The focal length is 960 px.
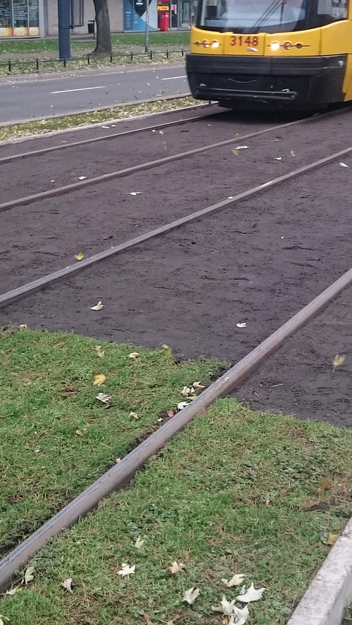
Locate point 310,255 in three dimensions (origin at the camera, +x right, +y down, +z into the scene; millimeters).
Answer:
(1115, -472, 7995)

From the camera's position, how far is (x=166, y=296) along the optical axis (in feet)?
22.6

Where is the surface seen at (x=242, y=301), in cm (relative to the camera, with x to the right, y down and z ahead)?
(46, -8, 677)

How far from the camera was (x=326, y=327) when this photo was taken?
6.27m

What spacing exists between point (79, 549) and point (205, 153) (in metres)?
9.78

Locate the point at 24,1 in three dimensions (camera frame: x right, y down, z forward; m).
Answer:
(-7.85, -16.11, 49.10)

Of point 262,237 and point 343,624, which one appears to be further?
point 262,237

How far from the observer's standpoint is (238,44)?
586 inches

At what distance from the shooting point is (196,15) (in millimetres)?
15704

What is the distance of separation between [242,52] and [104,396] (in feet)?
35.5

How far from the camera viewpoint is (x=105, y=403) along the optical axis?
508 centimetres

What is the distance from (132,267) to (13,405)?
2.74m

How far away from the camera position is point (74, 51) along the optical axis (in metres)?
41.6

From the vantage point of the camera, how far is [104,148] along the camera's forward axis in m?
13.6

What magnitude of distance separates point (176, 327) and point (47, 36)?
48.3 meters

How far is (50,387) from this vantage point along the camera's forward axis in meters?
5.25

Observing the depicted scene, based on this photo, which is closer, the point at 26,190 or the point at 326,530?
the point at 326,530

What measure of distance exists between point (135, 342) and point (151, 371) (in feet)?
1.64

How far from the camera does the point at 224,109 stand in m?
18.2

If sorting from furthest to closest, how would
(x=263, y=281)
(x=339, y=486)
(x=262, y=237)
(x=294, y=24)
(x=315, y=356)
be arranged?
(x=294, y=24), (x=262, y=237), (x=263, y=281), (x=315, y=356), (x=339, y=486)

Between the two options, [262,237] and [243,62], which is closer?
[262,237]

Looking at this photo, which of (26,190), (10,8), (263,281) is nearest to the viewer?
(263,281)

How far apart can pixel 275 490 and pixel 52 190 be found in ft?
22.3
